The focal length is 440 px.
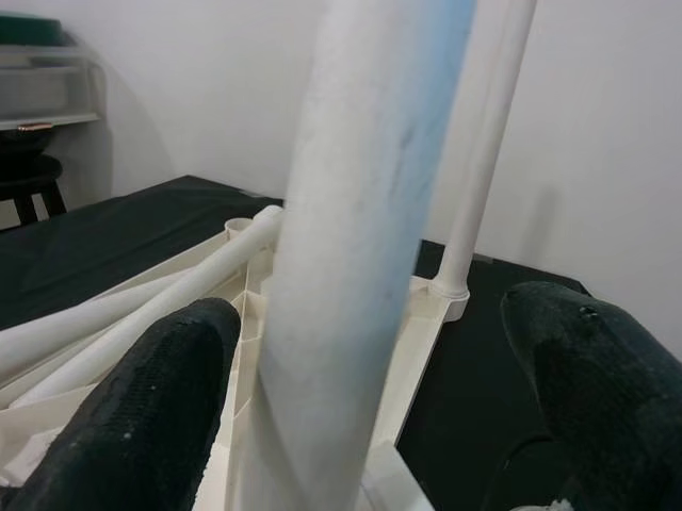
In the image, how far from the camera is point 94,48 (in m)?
0.836

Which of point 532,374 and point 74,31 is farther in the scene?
point 74,31

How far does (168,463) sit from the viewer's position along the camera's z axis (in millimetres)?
63

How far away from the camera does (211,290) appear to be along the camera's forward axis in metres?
0.466

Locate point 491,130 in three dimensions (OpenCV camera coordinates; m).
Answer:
(0.162, -0.142, 0.459)

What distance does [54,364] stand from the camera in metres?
0.355

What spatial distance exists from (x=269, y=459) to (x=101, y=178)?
3.378ft

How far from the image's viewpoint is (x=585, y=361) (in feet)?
0.228

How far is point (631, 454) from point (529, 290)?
0.038 meters

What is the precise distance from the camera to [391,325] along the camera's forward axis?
8.5 centimetres

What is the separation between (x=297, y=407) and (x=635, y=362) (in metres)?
0.058

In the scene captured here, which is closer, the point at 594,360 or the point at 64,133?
the point at 594,360

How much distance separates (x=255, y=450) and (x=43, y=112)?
1.059m

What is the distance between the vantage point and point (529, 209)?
66.1cm

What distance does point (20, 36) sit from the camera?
80.2cm

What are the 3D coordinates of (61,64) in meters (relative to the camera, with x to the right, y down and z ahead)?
(-0.569, -0.401, 0.852)

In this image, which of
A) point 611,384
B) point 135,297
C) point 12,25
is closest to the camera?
point 611,384
